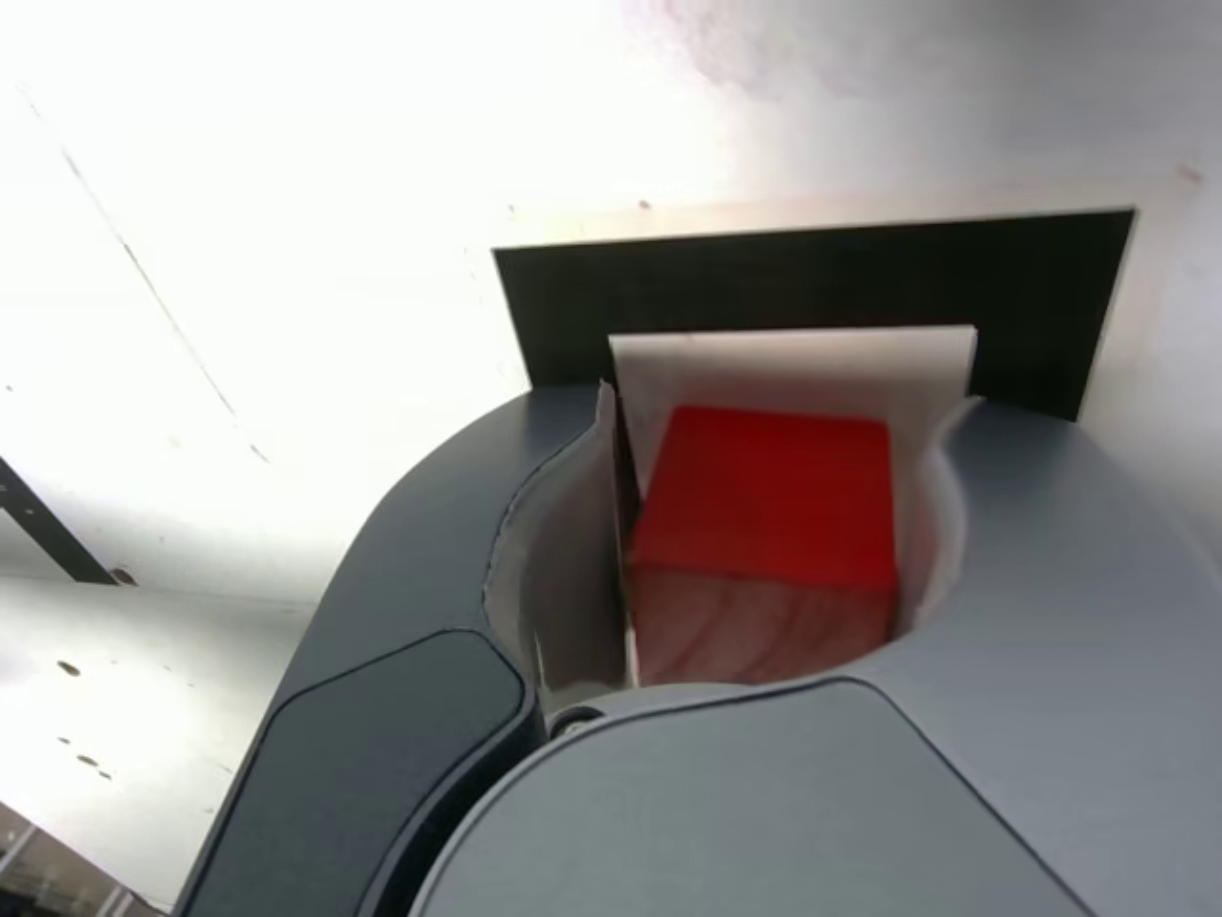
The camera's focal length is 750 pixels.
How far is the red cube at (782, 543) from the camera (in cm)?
11.3
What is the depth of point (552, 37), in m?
0.105
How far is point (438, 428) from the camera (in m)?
0.163
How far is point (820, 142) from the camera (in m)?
0.106
